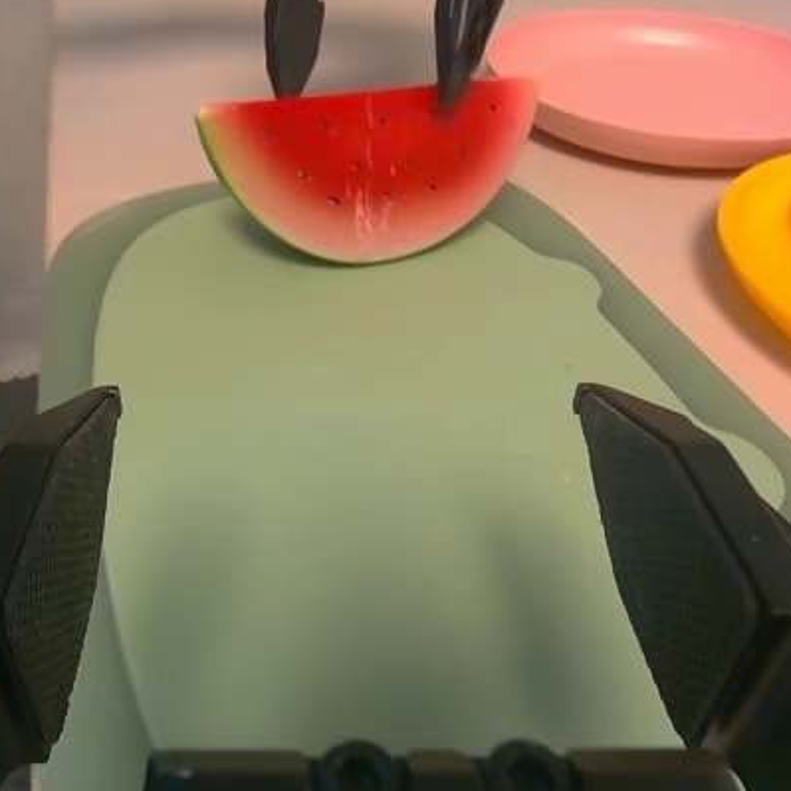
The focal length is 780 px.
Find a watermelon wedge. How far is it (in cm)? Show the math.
Location: (359, 177)
Edges: (365, 92), (381, 259)
Size in the image = sqrt((381 - 365)**2 + (259 - 92)**2) = 168 px
Physical size ~ 5.6 cm
Distance = focal length * physical size / size in the image = 780 * 5.6 / 168 = 26.0 cm
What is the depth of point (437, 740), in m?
0.152
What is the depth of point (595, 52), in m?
0.417
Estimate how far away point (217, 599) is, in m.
0.176
